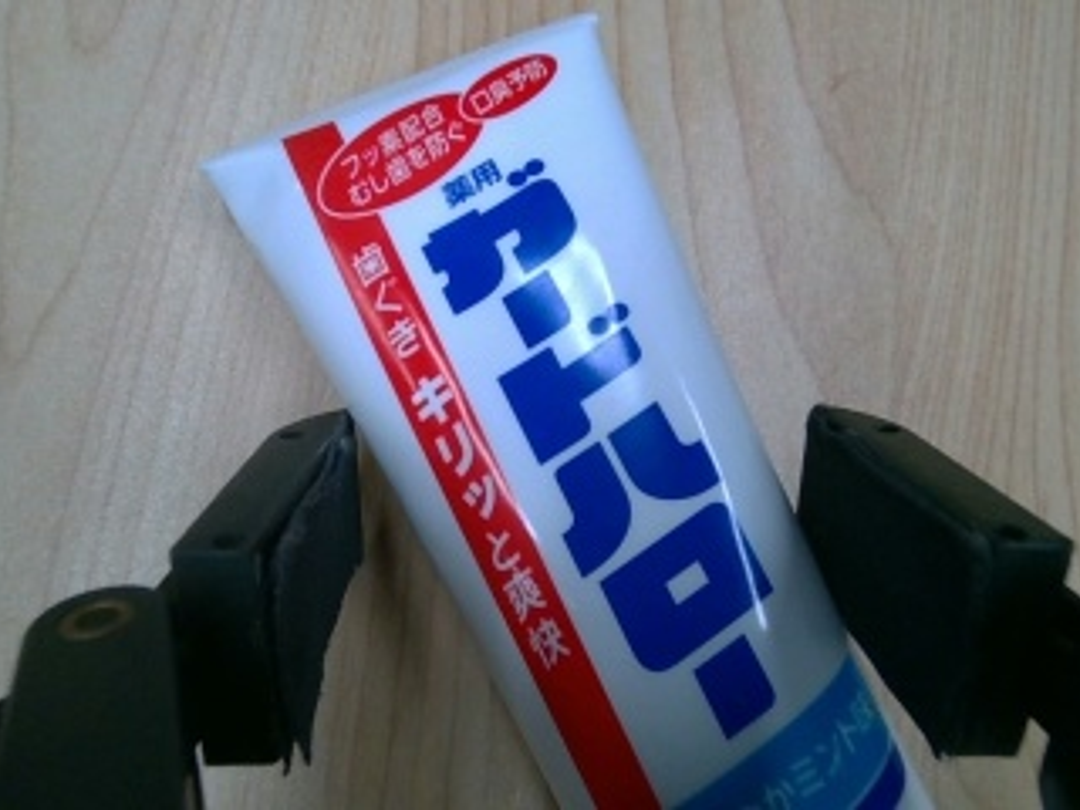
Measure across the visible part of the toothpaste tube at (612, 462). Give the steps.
Real span ≈ 4.4 cm
Opposite edges: (425, 542), (745, 406)
Span in pixels = √((745 − 425)² + (542 − 406)²) = 348 px
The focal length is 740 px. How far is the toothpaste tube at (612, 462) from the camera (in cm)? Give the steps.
Depth = focal length × real span / span in pixels = 740 × 4.4 / 348 = 9.4 cm
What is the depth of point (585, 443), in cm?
8.7
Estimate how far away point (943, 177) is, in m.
0.13
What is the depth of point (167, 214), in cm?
10.9
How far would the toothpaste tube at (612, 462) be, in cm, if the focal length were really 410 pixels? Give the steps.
Depth = focal length × real span / span in pixels = 410 × 4.4 / 348 = 5.2 cm
